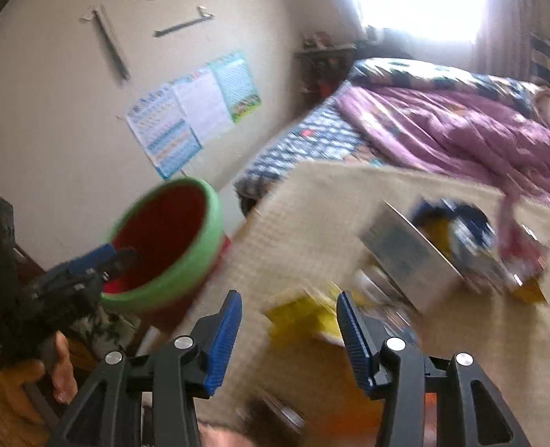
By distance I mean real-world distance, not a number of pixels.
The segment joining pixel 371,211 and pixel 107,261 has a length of 0.31 m.
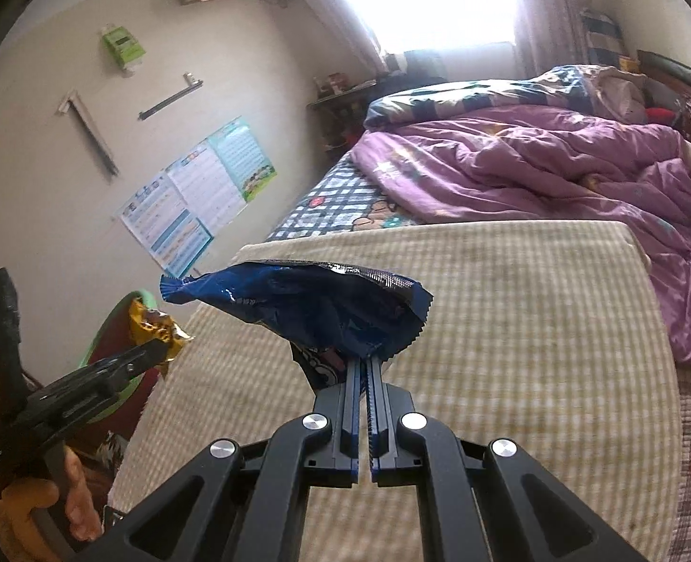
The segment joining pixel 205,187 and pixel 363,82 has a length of 1.86 m.
